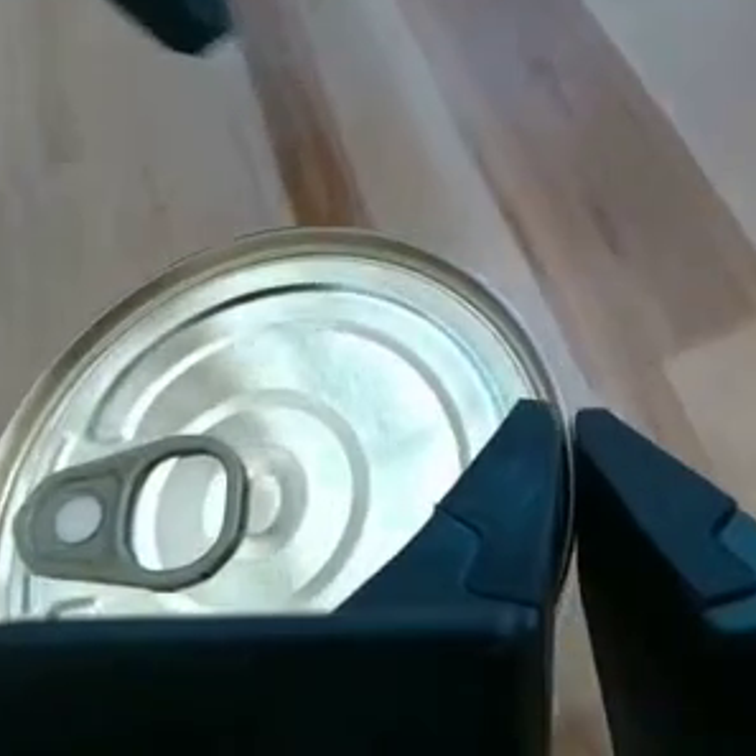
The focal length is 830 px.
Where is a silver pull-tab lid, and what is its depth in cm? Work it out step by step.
Pixel: (75, 523)
Endpoints: (24, 559), (248, 491)
Apparent size = √((248 - 24)² + (559 - 491)²) = 234 px
True size ≈ 3.2 cm
Depth = focal length · true size / apparent size = 830 · 3.2 / 234 = 11.4 cm
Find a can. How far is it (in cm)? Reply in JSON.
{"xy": [243, 439], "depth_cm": 12.1}
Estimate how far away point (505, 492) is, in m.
0.079
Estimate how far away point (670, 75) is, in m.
0.192
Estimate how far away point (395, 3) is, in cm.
21.9
